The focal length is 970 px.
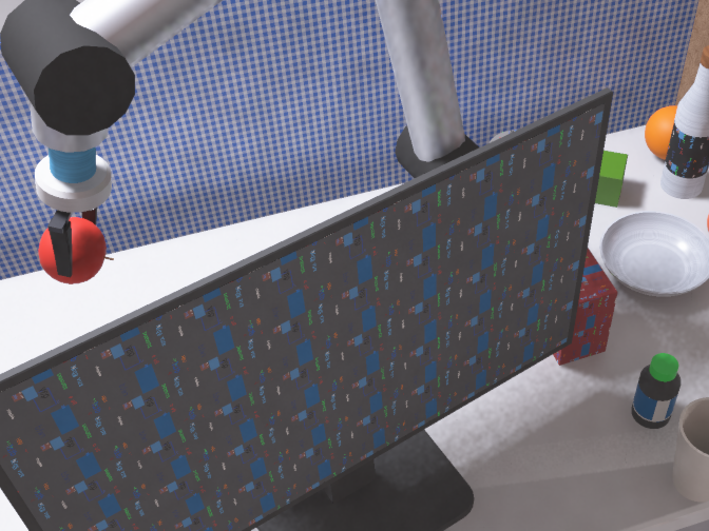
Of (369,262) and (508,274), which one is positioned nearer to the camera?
(369,262)

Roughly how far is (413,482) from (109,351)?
475 millimetres

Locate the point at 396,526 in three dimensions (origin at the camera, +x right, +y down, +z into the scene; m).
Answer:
(0.045, 0.282, 1.042)

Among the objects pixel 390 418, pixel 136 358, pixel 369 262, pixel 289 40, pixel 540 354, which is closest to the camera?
pixel 136 358

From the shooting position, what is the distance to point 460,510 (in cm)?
104.9

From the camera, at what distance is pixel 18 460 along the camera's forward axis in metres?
0.732

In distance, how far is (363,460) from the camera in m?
1.020

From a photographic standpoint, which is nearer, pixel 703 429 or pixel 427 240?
pixel 427 240

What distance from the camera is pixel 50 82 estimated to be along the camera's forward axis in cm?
78.0

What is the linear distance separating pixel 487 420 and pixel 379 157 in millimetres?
489

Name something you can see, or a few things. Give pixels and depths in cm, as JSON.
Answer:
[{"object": "bottle", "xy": [656, 392], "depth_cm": 106.3}, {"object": "bowl", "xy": [657, 253], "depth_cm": 129.0}]

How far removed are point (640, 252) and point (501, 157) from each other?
54.8cm

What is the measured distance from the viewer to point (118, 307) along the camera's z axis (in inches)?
50.92

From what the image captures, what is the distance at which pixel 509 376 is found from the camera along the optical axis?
1.081 meters

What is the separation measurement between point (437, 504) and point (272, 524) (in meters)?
0.180

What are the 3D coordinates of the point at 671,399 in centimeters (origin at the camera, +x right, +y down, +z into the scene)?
(35.6, 15.1, 107.1)

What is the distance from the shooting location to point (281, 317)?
2.602 feet

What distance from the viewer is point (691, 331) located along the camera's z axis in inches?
47.36
